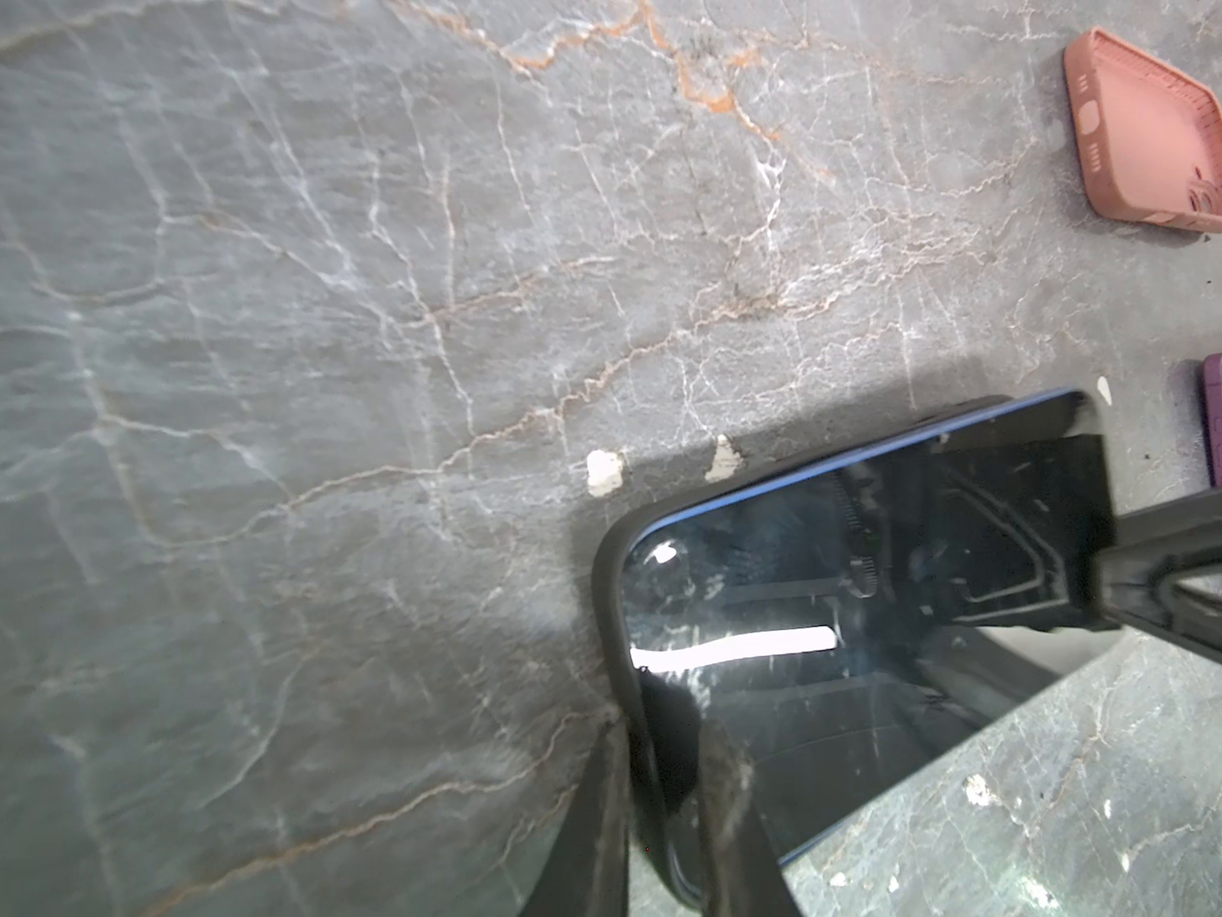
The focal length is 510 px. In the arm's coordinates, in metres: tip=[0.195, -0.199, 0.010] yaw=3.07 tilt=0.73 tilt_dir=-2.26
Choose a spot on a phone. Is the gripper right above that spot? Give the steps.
Phone: at (803, 597)
Where the gripper would land: (658, 746)
Gap right in the picture: about 0.033 m
Gap up in the picture: about 0.023 m
Picture right, in the arm's axes = (cos(yaw), sin(yaw)) = (cos(3.07), sin(3.07)) = (-0.997, 0.072)
Picture up, in the arm's axes = (-sin(yaw), cos(yaw)) = (-0.072, -0.997)
Move = gap right * picture right + gap up * picture up = 0.033 * (-0.997, 0.072) + 0.023 * (-0.072, -0.997) = (-0.035, -0.021) m
New position = tip + move = (0.195, -0.199) + (-0.035, -0.021) = (0.160, -0.220) m
Distance to move = sqrt((-0.035)^2 + (-0.021)^2) = 0.041 m
Lined up (within 0.02 m)? 0.041 >= 0.02, so no
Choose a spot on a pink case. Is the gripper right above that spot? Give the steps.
Pink case: at (1160, 166)
Where the gripper would land: (658, 746)
Gap right in the picture: about 0.281 m
Gap up in the picture: about 0.200 m
Picture right, in the arm's axes = (cos(yaw), sin(yaw)) = (cos(3.07), sin(3.07)) = (-0.997, 0.072)
Picture up, in the arm's axes = (-sin(yaw), cos(yaw)) = (-0.072, -0.997)
Move = gap right * picture right + gap up * picture up = 0.281 * (-0.997, 0.072) + 0.200 * (-0.072, -0.997) = (-0.295, -0.179) m
New position = tip + move = (0.195, -0.199) + (-0.295, -0.179) = (-0.100, -0.378) m
Distance to move = sqrt((-0.295)^2 + (-0.179)^2) = 0.345 m
Lined up (within 0.02 m)? 0.345 >= 0.02, so no
